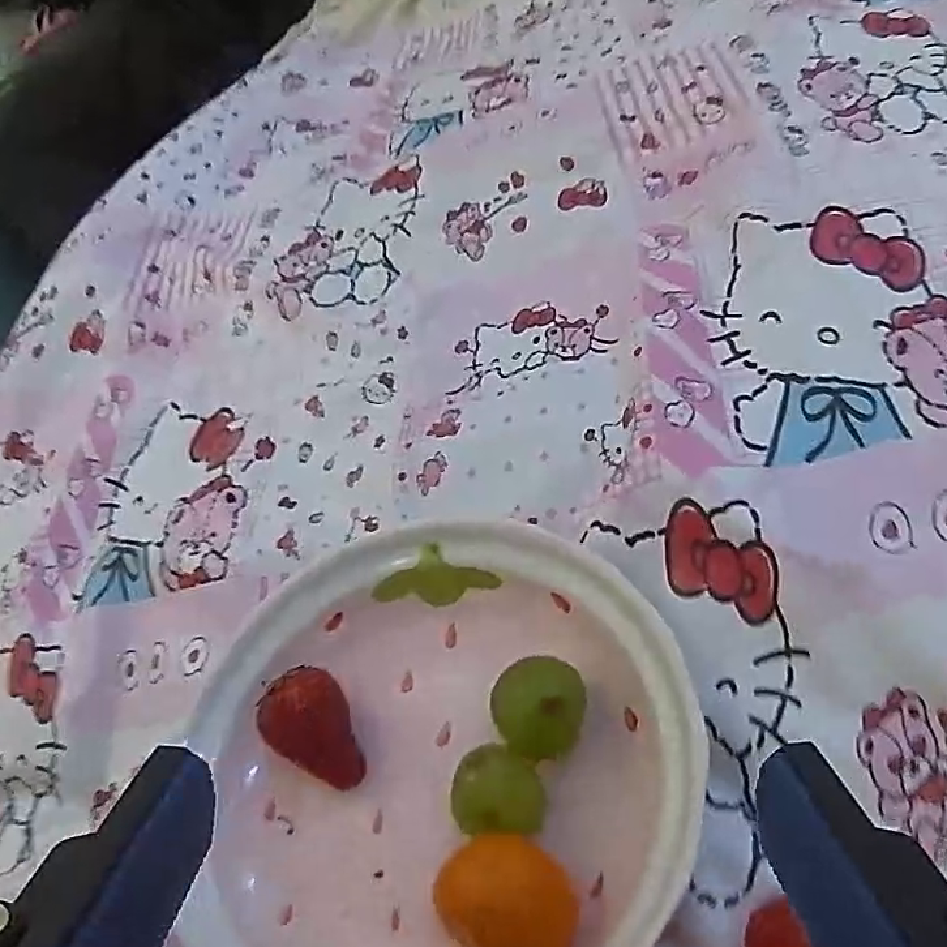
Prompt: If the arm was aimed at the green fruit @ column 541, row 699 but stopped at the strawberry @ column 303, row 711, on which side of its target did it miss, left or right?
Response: left

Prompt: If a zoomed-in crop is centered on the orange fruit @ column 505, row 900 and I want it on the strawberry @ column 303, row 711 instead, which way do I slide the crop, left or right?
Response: left

